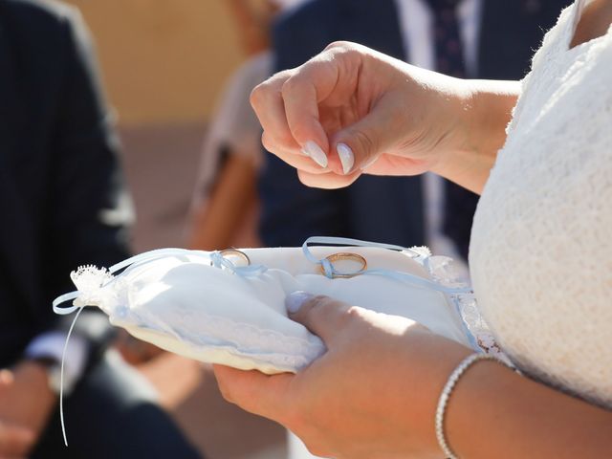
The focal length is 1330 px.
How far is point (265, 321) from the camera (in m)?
0.647
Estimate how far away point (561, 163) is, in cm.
60.0
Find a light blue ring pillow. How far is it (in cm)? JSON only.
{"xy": [257, 295], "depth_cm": 67.3}
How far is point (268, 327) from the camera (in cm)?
64.5
